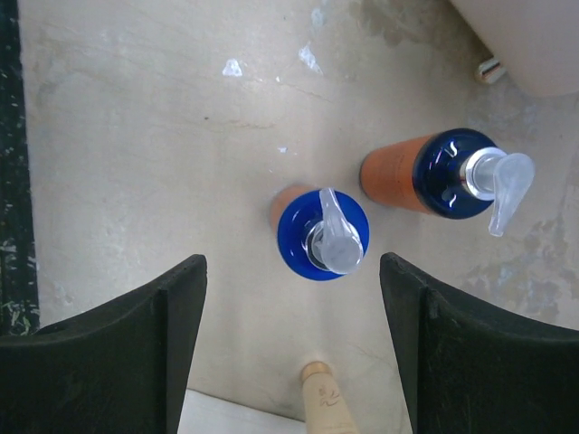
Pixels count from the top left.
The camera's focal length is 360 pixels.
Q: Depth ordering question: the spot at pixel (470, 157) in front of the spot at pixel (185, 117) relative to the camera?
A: Yes
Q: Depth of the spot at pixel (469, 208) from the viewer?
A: Around 21.0 centimeters
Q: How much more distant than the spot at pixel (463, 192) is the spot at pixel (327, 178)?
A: Around 14.2 centimeters
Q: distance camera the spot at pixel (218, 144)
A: Around 32.7 centimeters
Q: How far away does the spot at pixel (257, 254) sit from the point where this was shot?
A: Around 34.3 centimeters
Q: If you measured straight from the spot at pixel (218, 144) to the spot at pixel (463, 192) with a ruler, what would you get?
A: Around 21.7 centimeters
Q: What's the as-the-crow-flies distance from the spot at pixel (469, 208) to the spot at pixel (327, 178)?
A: Around 15.4 centimeters
